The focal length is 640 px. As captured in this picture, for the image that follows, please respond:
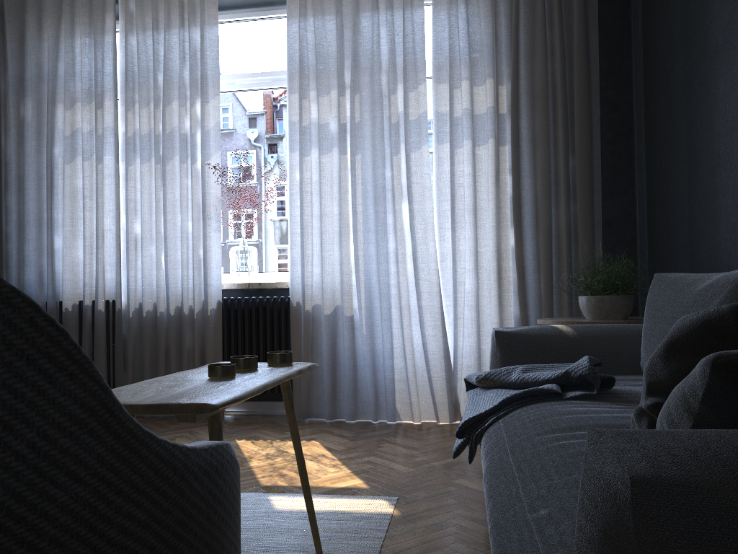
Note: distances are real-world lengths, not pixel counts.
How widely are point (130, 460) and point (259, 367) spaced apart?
1.17 meters

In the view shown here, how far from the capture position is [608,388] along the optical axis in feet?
6.19

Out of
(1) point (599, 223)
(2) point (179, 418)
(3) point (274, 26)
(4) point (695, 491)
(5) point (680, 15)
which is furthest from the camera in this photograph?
(3) point (274, 26)

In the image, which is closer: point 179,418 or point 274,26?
point 179,418

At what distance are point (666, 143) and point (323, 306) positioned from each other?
6.67 feet

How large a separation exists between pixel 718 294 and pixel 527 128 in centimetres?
222

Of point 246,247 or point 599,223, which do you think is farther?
point 246,247

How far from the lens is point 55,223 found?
4159 mm

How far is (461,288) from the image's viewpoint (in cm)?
368

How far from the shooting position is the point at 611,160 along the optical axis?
12.4 ft

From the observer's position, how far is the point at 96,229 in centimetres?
406

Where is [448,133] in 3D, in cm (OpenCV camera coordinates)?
(47, -90, 374)

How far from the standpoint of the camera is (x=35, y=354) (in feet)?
1.54

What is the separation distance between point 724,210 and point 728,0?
0.79 meters

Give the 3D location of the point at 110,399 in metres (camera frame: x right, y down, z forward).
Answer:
(-0.21, 0.09, 0.53)

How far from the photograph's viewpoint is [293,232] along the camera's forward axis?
12.7 feet

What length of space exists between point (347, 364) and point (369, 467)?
108 cm

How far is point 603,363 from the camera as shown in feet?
7.98

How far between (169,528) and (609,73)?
388 cm

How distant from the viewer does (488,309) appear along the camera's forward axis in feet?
12.0

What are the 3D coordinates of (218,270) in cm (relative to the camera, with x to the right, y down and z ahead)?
(-94, -10, 396)

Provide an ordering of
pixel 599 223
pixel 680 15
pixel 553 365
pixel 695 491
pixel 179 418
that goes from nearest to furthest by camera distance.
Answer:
pixel 695 491
pixel 179 418
pixel 553 365
pixel 680 15
pixel 599 223
